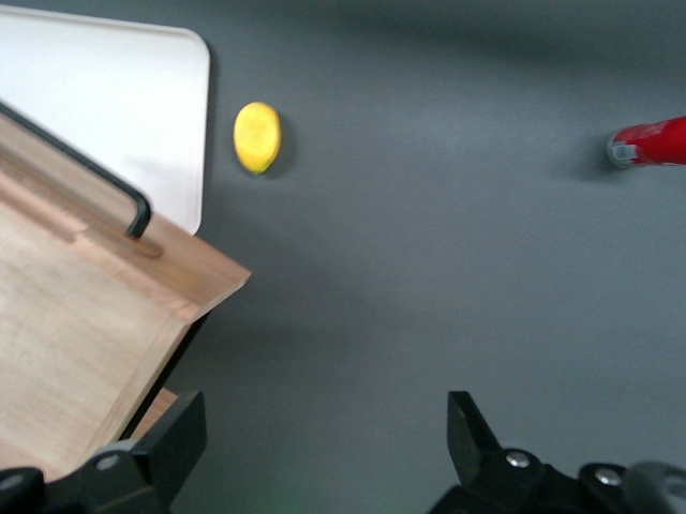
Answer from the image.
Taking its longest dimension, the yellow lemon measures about 0.085 m.
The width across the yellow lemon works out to 0.056 m.
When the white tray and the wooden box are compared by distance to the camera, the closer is the wooden box.
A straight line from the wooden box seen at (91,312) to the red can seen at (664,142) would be 0.577 m long.
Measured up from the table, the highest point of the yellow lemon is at 0.040 m.
